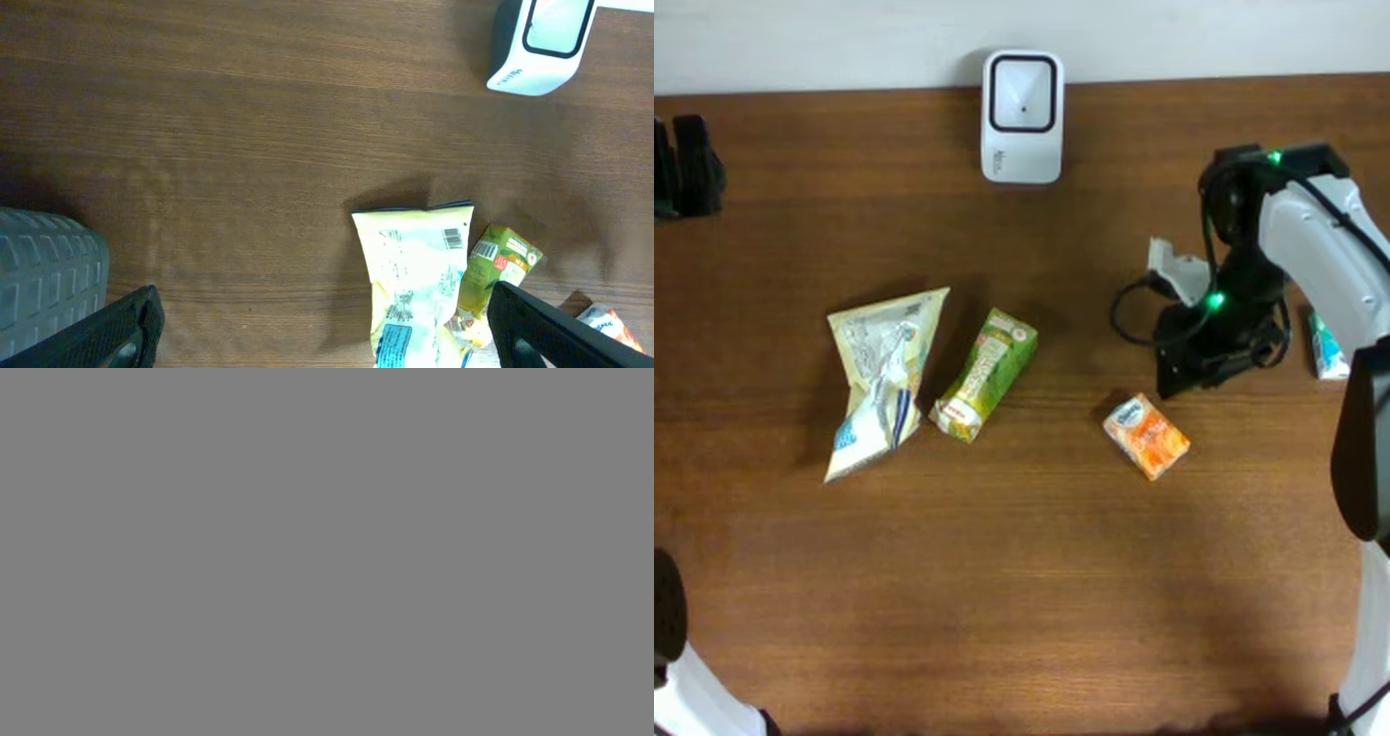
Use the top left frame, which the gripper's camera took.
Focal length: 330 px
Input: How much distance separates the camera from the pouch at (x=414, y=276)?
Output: Roughly 35.7 cm
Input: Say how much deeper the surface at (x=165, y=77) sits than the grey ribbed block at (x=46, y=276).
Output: Roughly 14.2 cm
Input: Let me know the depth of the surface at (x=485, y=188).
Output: Roughly 42.9 cm
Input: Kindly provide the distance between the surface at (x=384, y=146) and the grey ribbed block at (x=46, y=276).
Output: Roughly 35.3 cm
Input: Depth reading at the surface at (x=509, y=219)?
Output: Roughly 42.9 cm
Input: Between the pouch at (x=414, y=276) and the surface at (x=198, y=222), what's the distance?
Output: Roughly 25.1 cm
